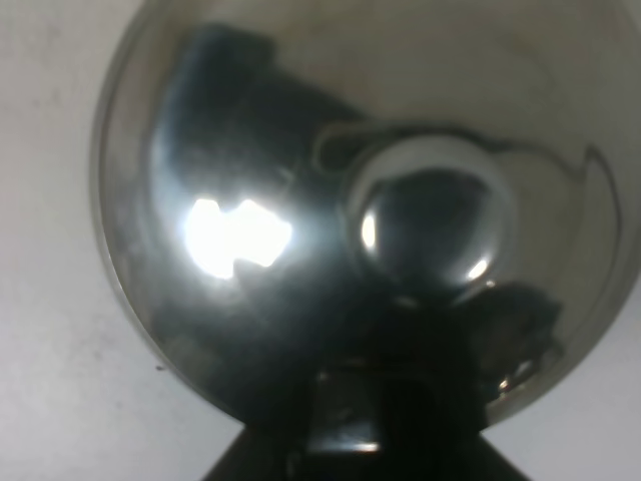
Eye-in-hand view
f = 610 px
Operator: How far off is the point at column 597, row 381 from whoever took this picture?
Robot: 18.9 cm.
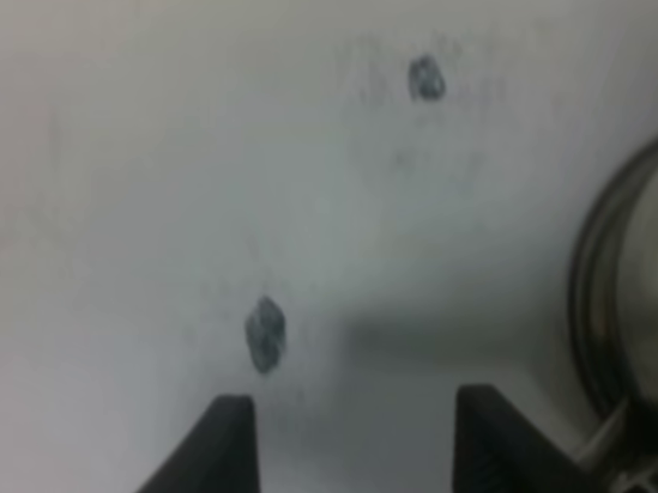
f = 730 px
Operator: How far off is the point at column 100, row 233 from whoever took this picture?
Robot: 17.5 cm.
